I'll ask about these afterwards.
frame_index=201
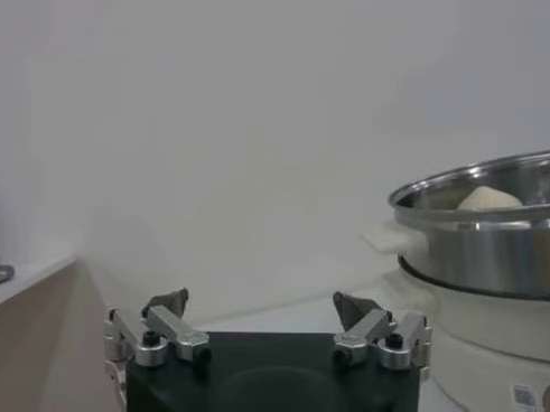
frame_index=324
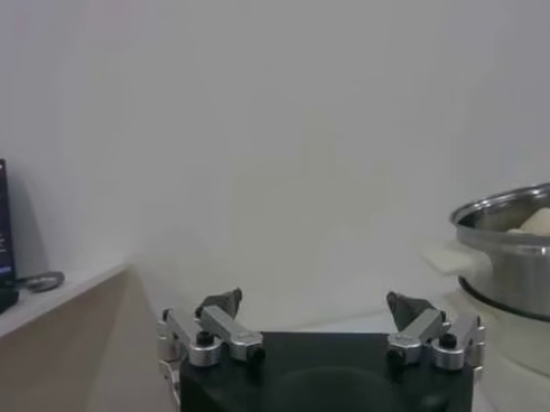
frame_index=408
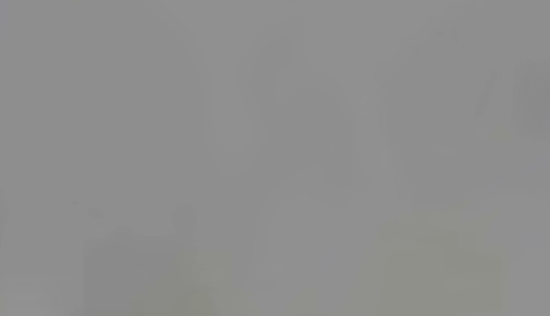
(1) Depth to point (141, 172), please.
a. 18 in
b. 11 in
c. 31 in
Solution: c.
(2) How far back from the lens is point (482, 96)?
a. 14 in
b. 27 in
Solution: b.
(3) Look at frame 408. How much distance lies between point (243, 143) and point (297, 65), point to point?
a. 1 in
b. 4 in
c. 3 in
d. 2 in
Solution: b.
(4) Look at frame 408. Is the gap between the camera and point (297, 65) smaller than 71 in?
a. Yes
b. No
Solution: a.
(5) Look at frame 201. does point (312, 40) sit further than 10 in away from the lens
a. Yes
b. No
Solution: a.
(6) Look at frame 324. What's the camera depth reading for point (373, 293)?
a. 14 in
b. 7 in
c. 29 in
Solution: c.
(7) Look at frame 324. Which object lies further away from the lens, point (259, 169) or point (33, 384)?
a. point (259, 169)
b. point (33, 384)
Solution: b.
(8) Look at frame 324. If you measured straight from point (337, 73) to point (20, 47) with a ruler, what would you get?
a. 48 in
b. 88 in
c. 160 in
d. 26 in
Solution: d.
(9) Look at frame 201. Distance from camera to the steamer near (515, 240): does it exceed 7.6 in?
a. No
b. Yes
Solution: b.
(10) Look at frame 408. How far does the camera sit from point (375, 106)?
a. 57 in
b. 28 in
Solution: b.
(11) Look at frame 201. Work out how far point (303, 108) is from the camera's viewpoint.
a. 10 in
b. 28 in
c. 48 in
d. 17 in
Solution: b.
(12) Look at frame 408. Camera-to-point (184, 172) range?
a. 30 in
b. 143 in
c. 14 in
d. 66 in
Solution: a.
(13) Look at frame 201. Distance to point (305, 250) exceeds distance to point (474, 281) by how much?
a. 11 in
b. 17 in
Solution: b.
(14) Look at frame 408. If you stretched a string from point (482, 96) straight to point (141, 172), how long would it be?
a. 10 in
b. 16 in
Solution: b.
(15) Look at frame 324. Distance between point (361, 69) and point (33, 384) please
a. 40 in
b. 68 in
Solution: a.
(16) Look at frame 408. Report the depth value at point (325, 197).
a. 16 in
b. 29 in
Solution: b.
